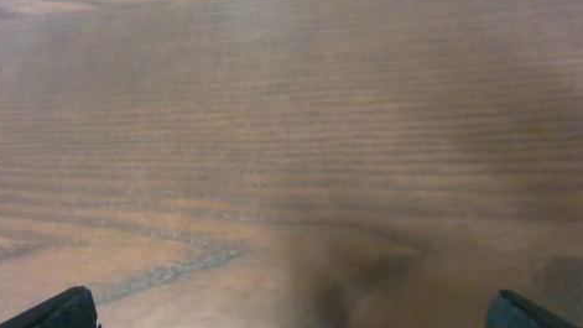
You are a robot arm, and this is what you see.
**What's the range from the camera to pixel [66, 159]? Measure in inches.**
approx. 9.4 in

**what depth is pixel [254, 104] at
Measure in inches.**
approx. 9.2 in

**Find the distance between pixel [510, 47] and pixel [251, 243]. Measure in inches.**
approx. 6.9 in

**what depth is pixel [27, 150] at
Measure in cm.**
approx. 24.7 cm

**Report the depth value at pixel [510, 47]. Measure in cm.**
approx. 22.1 cm

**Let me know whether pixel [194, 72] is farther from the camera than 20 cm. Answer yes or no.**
yes

